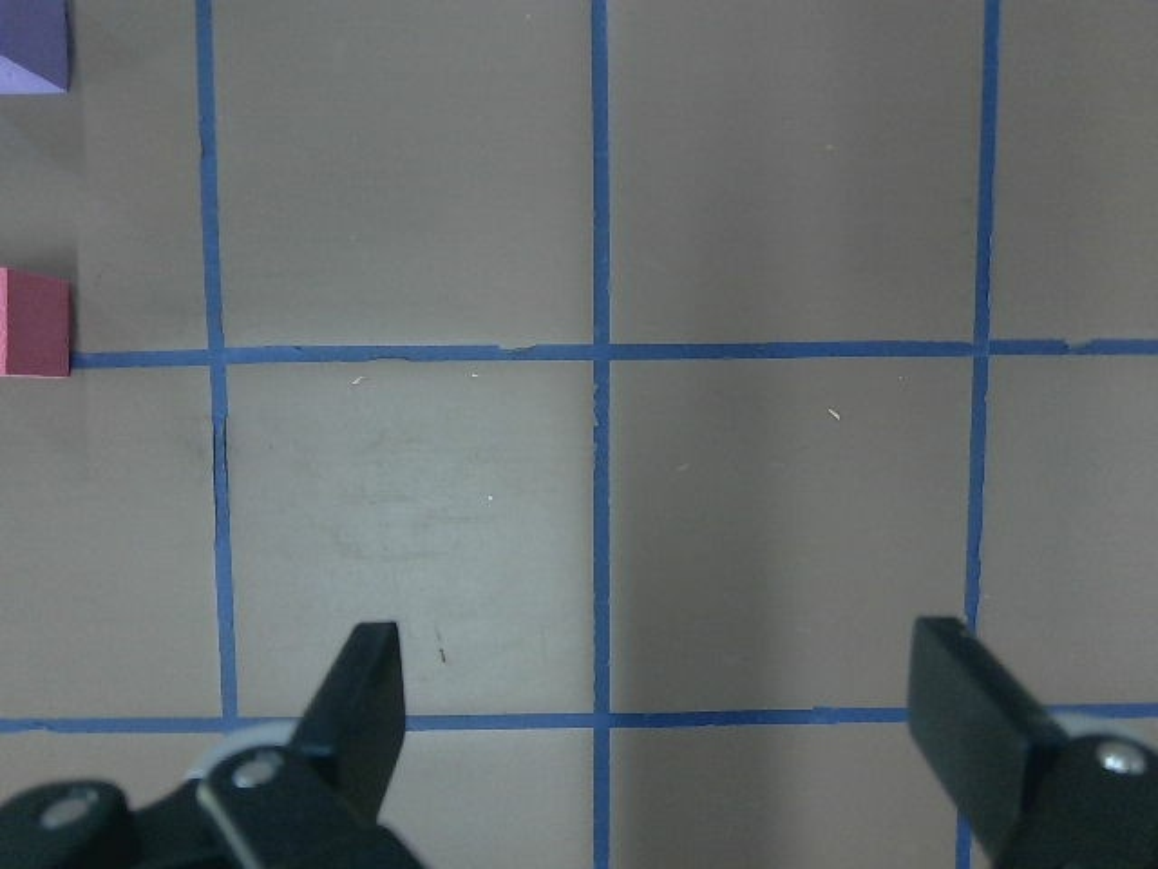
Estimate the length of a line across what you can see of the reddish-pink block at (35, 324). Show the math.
Physical span ≈ 5.7 cm
Opposite edges: (35, 276), (35, 375)
Span in the image = 375 − 276 = 99 px
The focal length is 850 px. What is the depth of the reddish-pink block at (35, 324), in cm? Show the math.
Depth = focal length × physical span / span in the image = 850 × 5.7 / 99 = 48.9 cm
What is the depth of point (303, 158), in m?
0.511
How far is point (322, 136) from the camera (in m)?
0.510
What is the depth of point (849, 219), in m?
0.519
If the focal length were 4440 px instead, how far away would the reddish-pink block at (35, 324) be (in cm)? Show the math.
Depth = focal length × physical span / span in the image = 4440 × 5.7 / 99 = 255.6 cm
